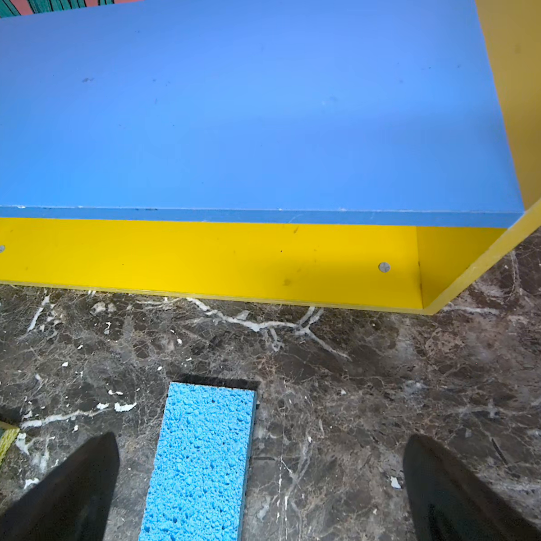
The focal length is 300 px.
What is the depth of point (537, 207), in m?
0.133
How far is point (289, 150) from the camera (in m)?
0.173
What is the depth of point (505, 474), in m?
0.218
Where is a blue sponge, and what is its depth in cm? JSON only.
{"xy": [194, 508], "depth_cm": 23.0}
